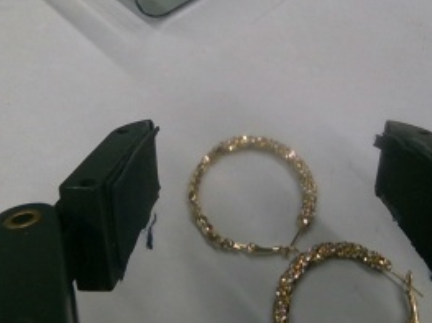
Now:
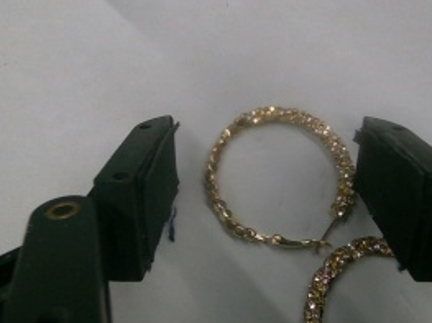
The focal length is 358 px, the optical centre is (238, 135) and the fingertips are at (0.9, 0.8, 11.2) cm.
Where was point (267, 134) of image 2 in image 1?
[241, 159]
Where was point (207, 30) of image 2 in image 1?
[188, 73]
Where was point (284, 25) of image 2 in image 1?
[254, 68]
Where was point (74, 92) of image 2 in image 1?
[71, 127]
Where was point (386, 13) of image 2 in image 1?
[340, 57]
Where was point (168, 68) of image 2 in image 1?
[154, 105]
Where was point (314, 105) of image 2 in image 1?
[281, 134]
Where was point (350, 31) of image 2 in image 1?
[310, 73]
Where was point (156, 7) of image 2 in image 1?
[143, 54]
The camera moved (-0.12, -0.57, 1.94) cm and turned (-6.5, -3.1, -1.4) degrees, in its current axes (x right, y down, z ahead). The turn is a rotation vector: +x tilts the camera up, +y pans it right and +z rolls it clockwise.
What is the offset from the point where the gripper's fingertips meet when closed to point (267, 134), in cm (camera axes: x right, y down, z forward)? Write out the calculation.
In image 1: (241, 159)
Lens distortion: small
With the camera's turn undone = (241, 159) rotated by (6.5, 3.1, 1.4) degrees = (260, 119)
Parallax in y = 119 - 134 = -15 px
Pixels from centre = 119 - 135 = -16 px
Depth = (focal length × move down - pixels from centre × move ahead) / parallax = (358 × (-0.57) - (-16) × 1.94) / (-15) = (-204.06 - (-31.04)) / (-15) = -173.02 / (-15) = 11.5 cm
Right of the camera = (x - centre x) × depth / focal length = (267 - 238) × 11.5 / 358 = 0.9 cm
Down from the camera = (y - centre y) × depth / focal length = (134 - 135) × 11.5 / 358 = 0.0 cm
From the fingertips = (right, down, depth) - fingertips = (0.9, 0.0, 11.5) - (0.9, 0.8, 11.2) = (0.0, -0.8, 0.3) cm
Between the fingers? maybe
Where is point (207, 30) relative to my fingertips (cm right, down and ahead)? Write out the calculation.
In image 1: (188, 73)
Lens distortion: small
With the camera's turn undone = (188, 73) rotated by (6.5, 3.1, 1.4) degrees = (209, 30)
Parallax in x = 209 - 207 = 2 px, too small to triangulate
Depth by eye ≈ 13.4 cm
Right of the camera = (x - centre x) × depth / focal length = (207 - 238) × 13.4 / 358 = -1.2 cm
Down from the camera = (y - centre y) × depth / focal length = (30 - 135) × 13.4 / 358 = -3.9 cm
From the fingertips = (right, down, depth) - fingertips = (-1.2, -3.9, 13.4) - (0.9, 0.8, 11.2) = (-2.1, -4.7, 2.2) cm
Between the fingers? no
